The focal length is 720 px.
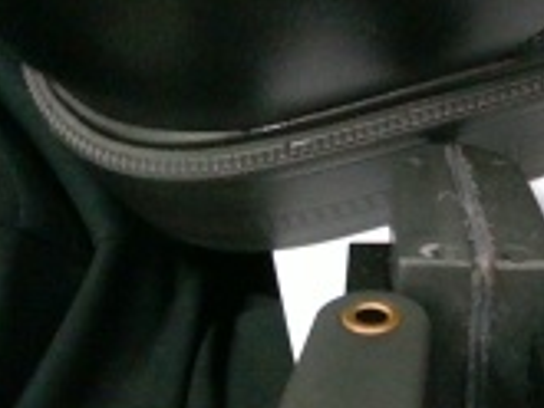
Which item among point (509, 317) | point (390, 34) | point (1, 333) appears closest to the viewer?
point (509, 317)

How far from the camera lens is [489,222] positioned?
0.290ft

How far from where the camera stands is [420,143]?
5.13 inches

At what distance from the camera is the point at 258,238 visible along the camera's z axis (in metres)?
0.173

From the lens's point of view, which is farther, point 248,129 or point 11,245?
point 11,245

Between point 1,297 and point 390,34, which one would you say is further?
point 1,297

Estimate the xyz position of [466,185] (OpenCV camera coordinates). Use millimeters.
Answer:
(28, -3, 102)

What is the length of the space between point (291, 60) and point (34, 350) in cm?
15.3

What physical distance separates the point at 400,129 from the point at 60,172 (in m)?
0.166

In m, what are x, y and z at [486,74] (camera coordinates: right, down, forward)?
(0.038, -0.023, 0.121)

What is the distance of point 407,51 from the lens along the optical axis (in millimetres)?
126

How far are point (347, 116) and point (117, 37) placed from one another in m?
0.041

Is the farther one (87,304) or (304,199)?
(87,304)

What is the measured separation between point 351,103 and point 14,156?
0.168m

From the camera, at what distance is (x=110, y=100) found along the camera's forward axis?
143 millimetres

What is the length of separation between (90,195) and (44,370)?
0.058 m

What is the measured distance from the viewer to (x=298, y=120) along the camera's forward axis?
0.131m

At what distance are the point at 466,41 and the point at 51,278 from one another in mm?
171

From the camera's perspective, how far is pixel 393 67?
11.8cm

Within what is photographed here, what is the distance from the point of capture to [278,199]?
0.495 feet

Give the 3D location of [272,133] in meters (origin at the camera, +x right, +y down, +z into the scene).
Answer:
(0.000, -0.014, 0.141)

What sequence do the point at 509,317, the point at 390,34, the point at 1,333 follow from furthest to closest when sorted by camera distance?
the point at 1,333
the point at 390,34
the point at 509,317

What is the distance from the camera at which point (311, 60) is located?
0.414ft
